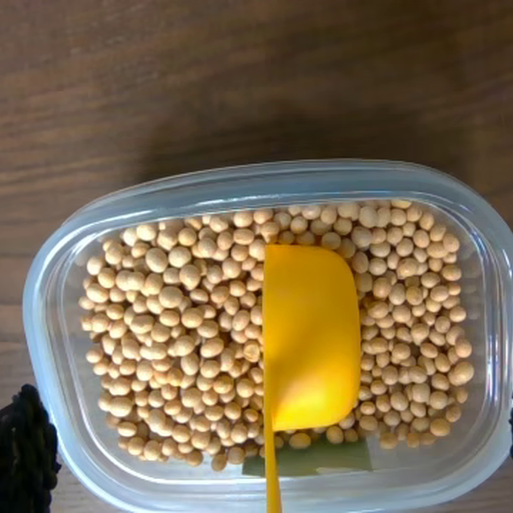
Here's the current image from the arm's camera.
Counting only the direction the gripper points, the stiff scoop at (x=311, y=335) is ahead of the jaw tips by 52mm.
For the fingertips to be even with the beans, the arm must advance 67mm.
